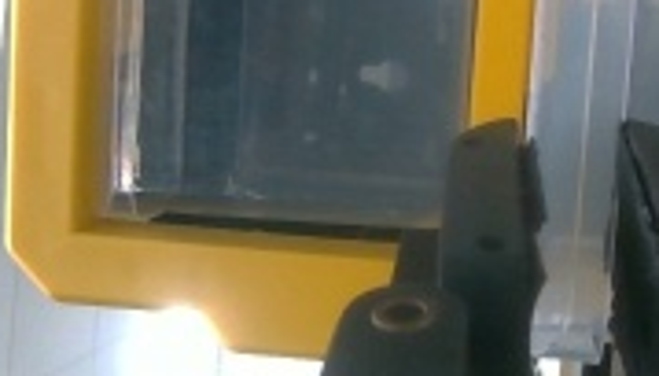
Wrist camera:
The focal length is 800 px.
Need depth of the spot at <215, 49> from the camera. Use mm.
196 millimetres

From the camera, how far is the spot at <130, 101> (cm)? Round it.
19 centimetres

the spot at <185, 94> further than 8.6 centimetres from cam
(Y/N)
Y

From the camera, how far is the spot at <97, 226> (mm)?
188 millimetres

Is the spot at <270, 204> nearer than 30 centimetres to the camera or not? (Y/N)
Y

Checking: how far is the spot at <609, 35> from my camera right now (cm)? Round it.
9 centimetres

